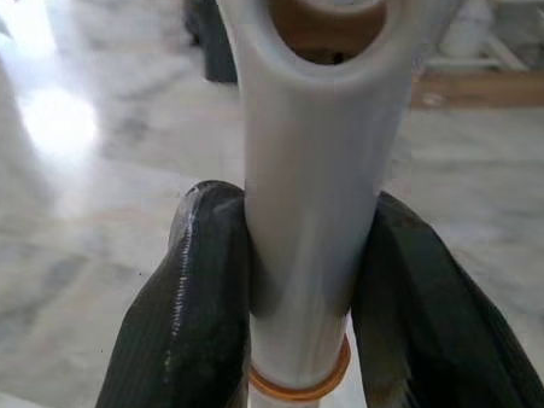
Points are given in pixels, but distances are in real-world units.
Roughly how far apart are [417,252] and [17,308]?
991mm

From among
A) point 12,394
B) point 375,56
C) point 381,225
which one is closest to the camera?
point 375,56

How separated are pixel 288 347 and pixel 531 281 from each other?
1034mm

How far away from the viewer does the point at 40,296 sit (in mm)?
931

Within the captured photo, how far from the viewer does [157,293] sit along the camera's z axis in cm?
6.5

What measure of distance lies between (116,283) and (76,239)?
0.510 ft

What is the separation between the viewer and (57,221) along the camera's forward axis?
106.7cm

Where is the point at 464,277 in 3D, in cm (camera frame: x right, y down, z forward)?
(2.7, 1.0, 6.9)

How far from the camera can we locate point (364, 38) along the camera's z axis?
62 mm

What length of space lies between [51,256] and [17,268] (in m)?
0.07

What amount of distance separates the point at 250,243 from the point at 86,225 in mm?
1056

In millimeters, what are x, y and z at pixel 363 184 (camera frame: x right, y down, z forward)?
(13, -3, 70)

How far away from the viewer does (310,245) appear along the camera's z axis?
7.6 cm

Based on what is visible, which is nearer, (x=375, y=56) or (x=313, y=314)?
(x=375, y=56)

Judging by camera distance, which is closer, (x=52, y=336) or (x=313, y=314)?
(x=313, y=314)

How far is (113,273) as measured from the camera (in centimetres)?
97.0

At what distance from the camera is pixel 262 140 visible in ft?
0.22

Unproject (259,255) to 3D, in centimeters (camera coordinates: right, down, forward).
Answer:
(-0.2, 0.8, 8.2)

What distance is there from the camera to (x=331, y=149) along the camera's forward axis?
0.06 metres

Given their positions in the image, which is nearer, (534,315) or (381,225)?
(381,225)

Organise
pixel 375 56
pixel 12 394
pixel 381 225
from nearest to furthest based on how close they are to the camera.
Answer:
1. pixel 375 56
2. pixel 381 225
3. pixel 12 394

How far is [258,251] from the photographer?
81 mm

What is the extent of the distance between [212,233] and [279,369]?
43 millimetres
